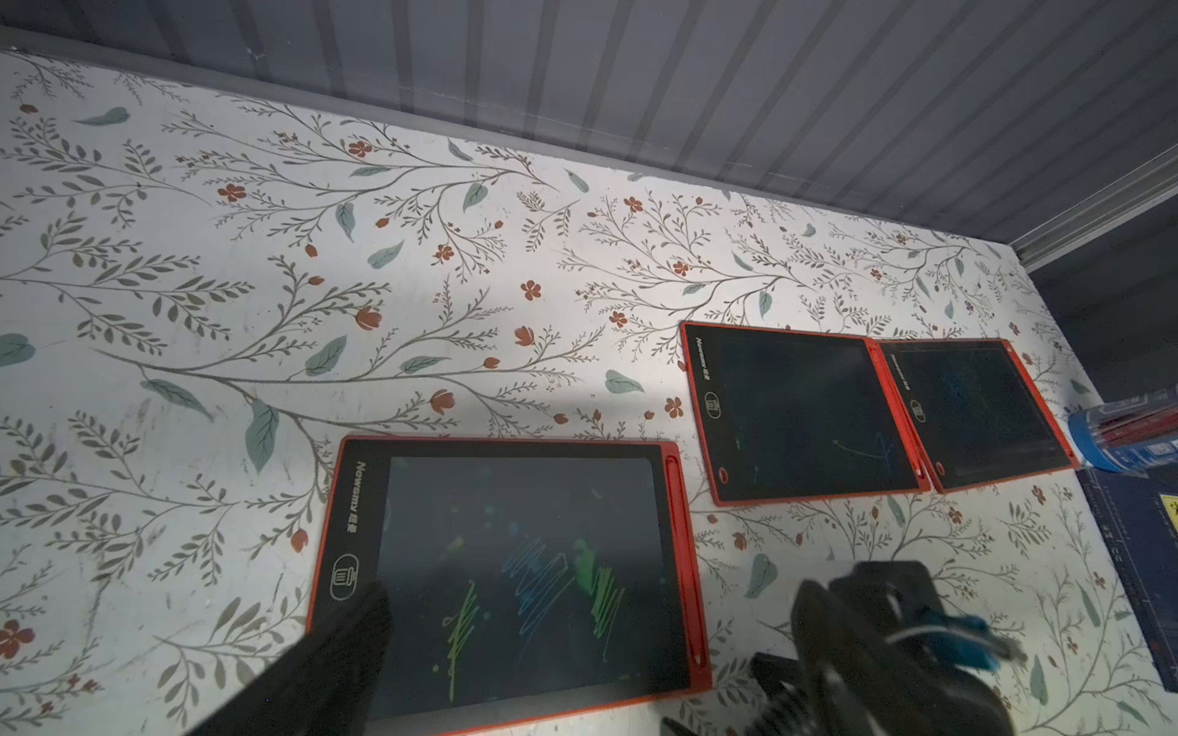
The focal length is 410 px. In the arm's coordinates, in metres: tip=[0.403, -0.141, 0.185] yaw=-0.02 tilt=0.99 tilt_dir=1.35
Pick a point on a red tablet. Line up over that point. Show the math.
Red tablet: at (510, 573)
Where the gripper would land: (506, 601)
Error right in the picture ≈ 0.001 m
Error up in the picture ≈ 0.014 m
Picture right, in the arm's axes = (cos(yaw), sin(yaw)) = (cos(-0.02), sin(-0.02)) = (1.000, -0.020)
Picture up, in the arm's axes = (-sin(yaw), cos(yaw)) = (0.020, 1.000)
Move = error right × picture right + error up × picture up = 0.001 × (1.000, -0.020) + 0.014 × (0.020, 1.000) = (0.001, 0.014) m
New position = tip + move = (0.403, -0.141) + (0.001, 0.014) = (0.404, -0.127) m
Distance to move = √(0.001² + 0.014²) = 0.014 m
Lined up already (within 0.02 m)? 0.014 < 0.02, so yes
